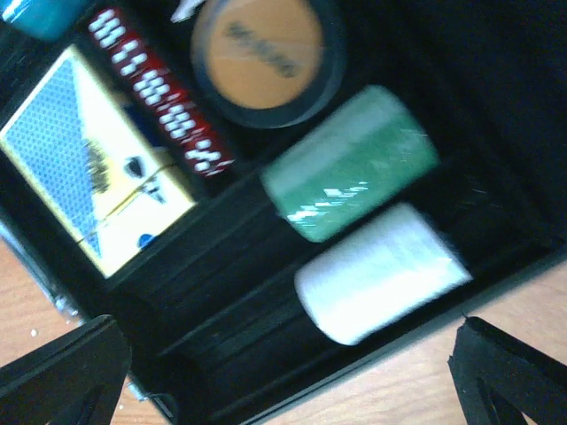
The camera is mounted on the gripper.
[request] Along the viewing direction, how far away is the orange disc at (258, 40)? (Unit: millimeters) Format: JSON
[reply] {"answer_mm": 143}
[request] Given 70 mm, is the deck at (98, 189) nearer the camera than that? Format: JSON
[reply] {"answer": false}
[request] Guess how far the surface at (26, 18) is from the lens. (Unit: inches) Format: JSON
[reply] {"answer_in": 5.6}
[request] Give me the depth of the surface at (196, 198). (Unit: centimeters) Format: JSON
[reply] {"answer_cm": 15.8}
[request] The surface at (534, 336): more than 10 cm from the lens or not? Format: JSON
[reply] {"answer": true}
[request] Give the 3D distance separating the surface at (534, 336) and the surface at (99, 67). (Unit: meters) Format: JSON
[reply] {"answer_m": 0.237}
